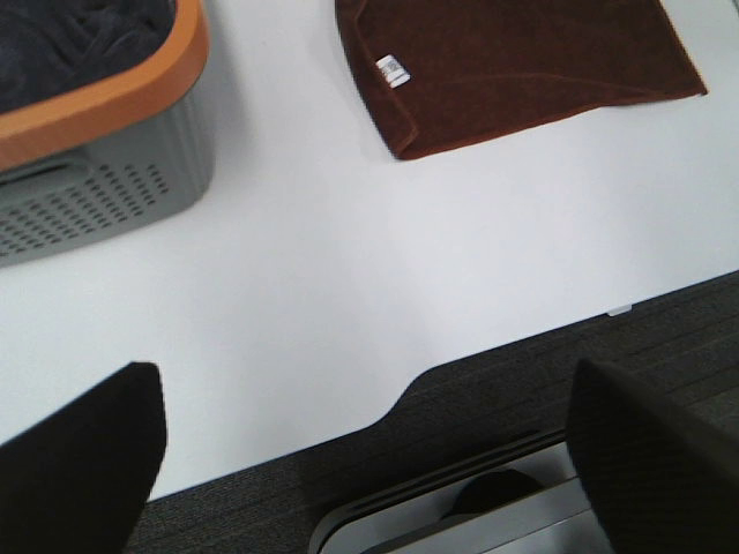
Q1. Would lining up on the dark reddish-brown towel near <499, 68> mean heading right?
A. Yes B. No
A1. A. Yes

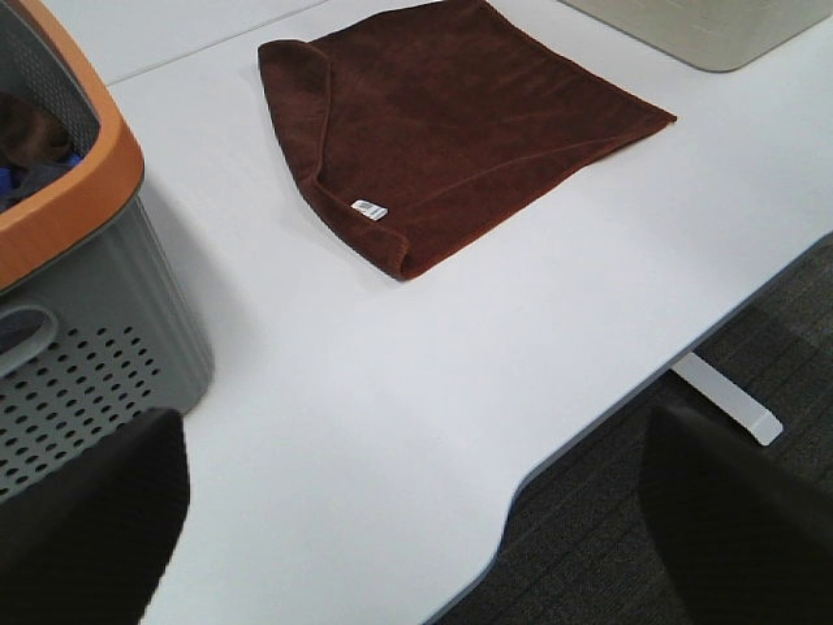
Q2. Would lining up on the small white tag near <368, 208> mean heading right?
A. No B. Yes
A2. A. No

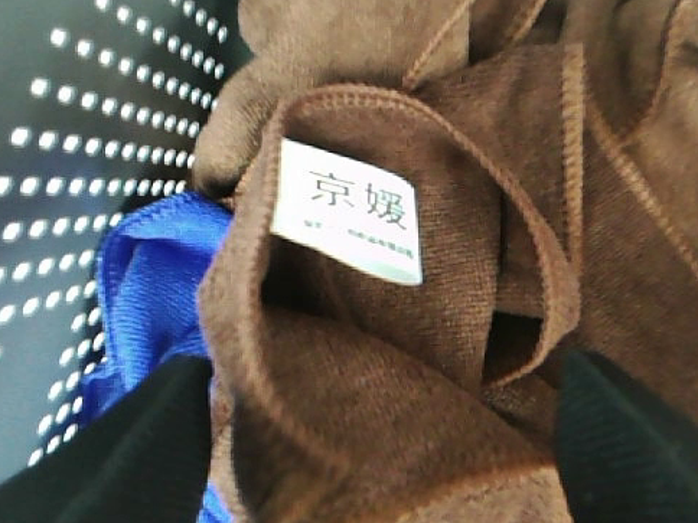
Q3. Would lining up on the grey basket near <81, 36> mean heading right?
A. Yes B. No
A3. B. No

